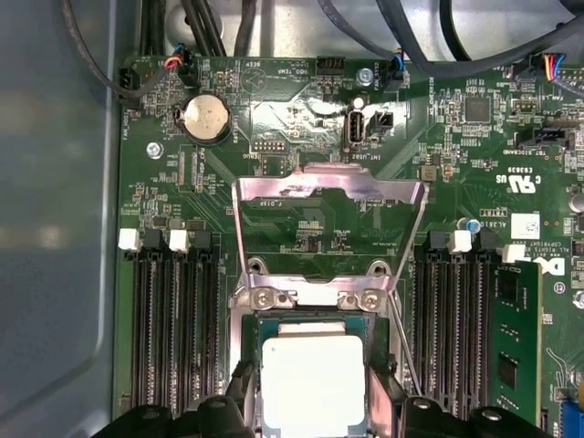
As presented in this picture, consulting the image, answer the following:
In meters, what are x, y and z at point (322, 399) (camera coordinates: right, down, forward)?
(0.013, 0.072, 0.147)

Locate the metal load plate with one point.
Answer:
(328, 182)

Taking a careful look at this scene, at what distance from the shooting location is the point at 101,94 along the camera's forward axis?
153 millimetres

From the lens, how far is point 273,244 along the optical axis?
0.538ft

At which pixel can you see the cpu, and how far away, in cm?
(312, 381), 14.7 cm

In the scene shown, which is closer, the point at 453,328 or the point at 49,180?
the point at 49,180

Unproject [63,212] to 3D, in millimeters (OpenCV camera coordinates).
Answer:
(-83, -4, 131)

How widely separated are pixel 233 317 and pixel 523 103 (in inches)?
6.49

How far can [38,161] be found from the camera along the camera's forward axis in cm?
11.7

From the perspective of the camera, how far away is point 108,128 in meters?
0.159

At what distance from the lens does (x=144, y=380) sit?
0.160 meters

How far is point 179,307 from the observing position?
160 millimetres

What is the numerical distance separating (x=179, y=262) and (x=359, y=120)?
9.9 centimetres

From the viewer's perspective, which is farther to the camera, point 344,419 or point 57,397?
point 344,419

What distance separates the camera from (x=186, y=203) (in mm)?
164

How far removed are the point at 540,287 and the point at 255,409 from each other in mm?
121

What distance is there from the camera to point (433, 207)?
16.4cm

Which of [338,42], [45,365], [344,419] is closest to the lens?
[45,365]

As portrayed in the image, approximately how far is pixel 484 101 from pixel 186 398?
19.1 cm
